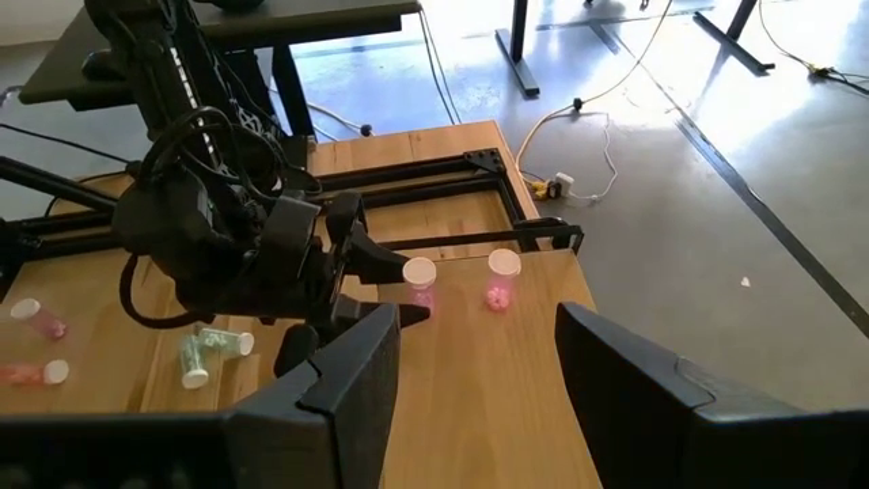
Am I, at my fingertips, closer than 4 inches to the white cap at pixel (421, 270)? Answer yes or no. no
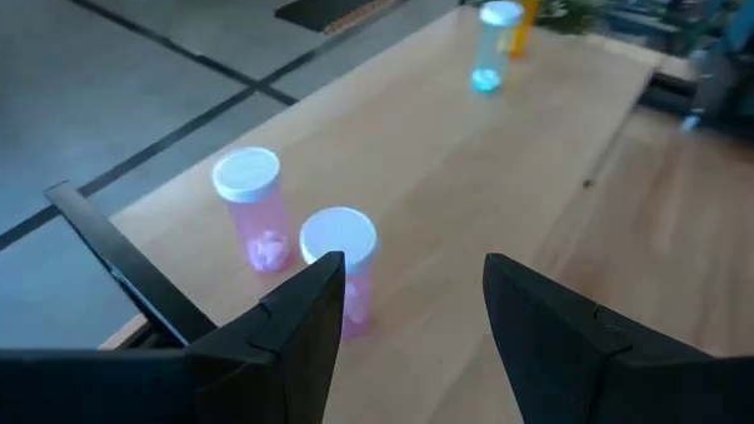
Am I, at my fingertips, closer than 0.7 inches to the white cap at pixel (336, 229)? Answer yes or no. no
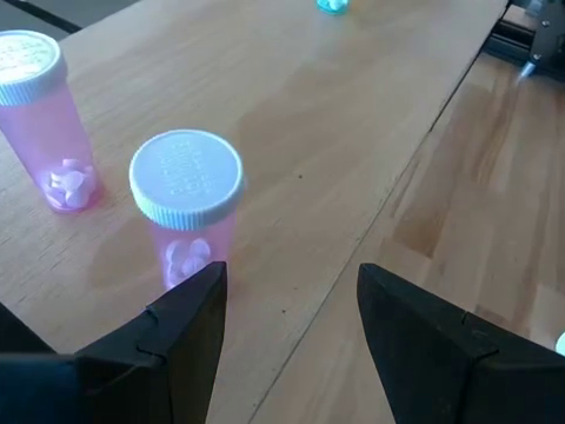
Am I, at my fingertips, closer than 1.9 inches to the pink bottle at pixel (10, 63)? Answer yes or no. no
